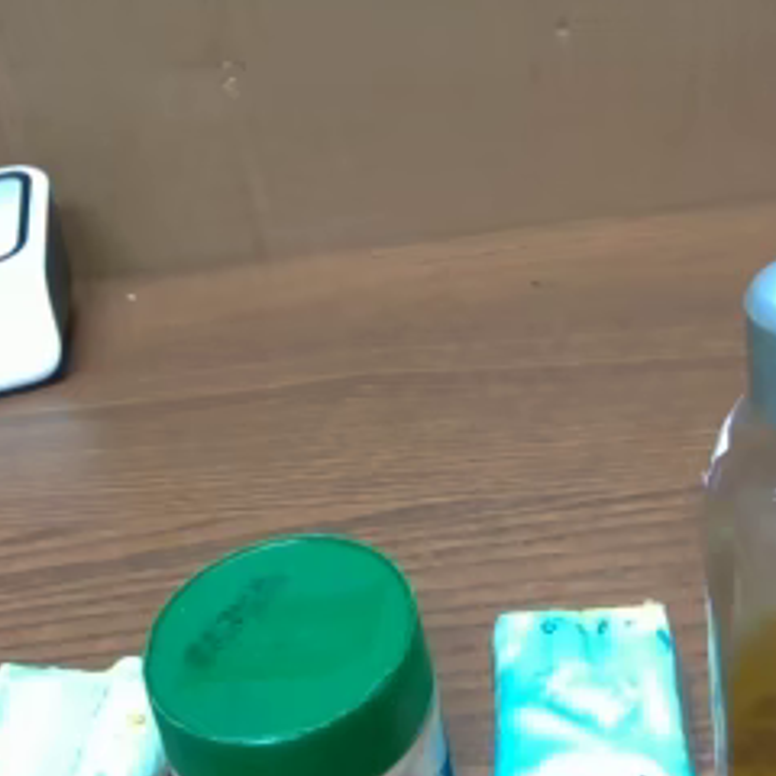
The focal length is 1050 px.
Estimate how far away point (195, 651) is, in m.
0.241
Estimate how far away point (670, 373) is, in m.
0.456
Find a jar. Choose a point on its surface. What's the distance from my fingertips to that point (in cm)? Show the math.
Where the fingertips would meet: pixel (360, 661), depth ≈ 9.5 cm
Jar: pixel (289, 680), depth ≈ 22.8 cm
Ahead = object depth − fingertip depth = 22.8 − 9.5 = 13.3 cm
Right of the fingertips ≈ -1.6 cm
Down from the fingertips ≈ 5.3 cm
Straight-line distance = √(ahead² + right² + down²) = √(13.3² + (-1.6)² + 5.3²) = 14.4 cm
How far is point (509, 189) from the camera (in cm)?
61.8
